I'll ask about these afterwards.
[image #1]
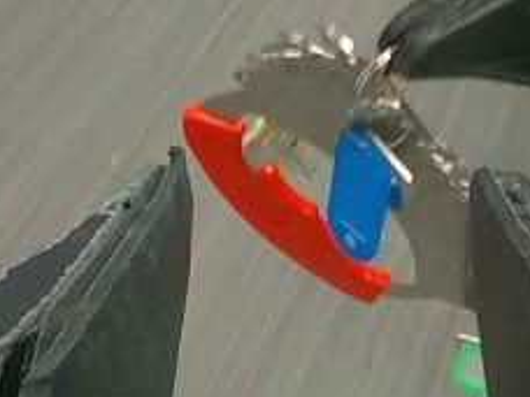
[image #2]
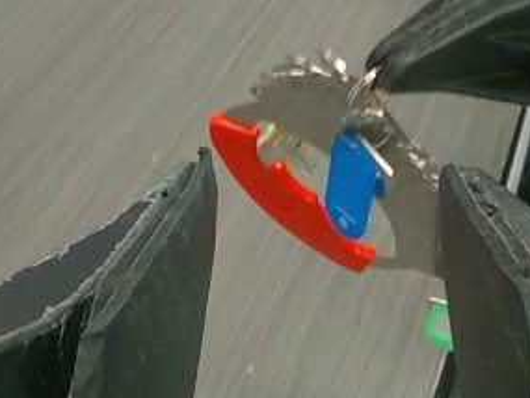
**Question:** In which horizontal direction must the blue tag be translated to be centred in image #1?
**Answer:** Left.

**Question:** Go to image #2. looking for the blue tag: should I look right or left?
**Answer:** Right.

